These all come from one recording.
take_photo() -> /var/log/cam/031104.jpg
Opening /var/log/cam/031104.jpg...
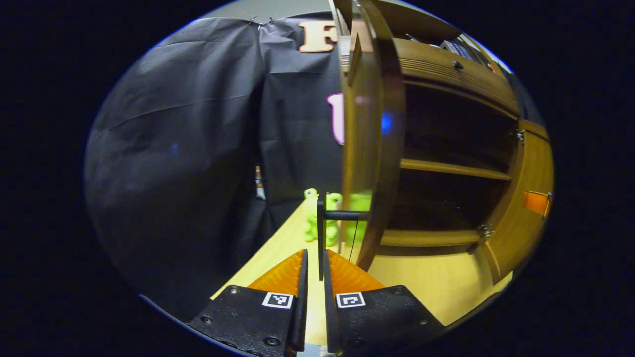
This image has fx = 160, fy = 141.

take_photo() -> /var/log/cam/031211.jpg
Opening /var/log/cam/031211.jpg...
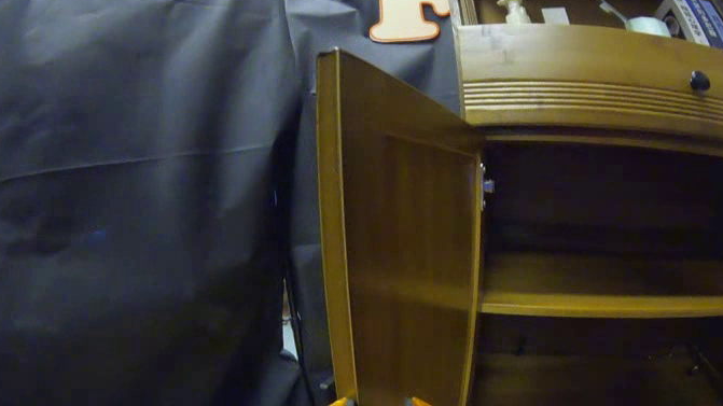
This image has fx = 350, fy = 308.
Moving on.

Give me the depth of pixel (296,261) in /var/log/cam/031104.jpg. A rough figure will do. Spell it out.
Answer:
Eleven centimetres.
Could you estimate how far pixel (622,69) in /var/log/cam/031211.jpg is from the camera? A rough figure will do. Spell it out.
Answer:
Twenty-six centimetres.
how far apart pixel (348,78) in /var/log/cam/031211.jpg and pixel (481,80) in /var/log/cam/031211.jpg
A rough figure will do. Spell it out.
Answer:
Twenty-six centimetres.
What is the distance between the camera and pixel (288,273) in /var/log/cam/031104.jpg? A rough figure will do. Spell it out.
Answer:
Nine centimetres.
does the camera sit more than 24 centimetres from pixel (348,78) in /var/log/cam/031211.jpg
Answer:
No.
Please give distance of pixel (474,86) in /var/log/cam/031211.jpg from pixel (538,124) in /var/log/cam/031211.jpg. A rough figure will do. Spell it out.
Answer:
Eight centimetres.
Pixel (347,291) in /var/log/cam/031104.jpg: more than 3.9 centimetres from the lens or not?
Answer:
Yes.
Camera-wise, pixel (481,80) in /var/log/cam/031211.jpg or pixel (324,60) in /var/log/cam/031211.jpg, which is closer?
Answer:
Pixel (324,60) in /var/log/cam/031211.jpg.
